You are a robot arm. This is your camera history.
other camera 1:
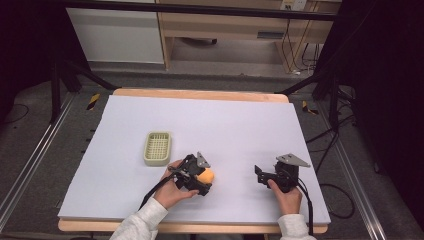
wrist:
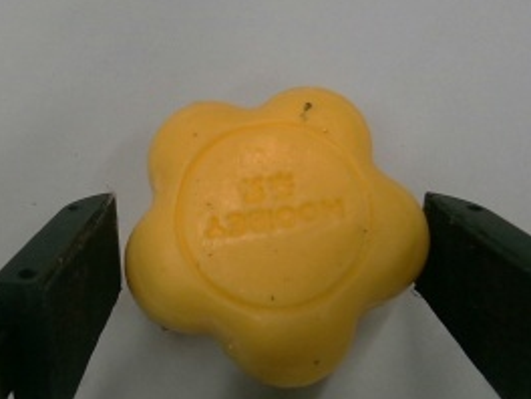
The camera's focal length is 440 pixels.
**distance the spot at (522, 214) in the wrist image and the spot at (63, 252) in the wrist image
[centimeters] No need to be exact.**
Roughly 12 cm.

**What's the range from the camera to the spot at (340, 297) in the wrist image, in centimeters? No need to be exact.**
Roughly 8 cm.

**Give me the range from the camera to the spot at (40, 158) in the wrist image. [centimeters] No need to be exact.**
Roughly 12 cm.

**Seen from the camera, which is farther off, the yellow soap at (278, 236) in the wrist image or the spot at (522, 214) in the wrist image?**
The spot at (522, 214) in the wrist image.

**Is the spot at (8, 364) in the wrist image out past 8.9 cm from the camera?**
No.

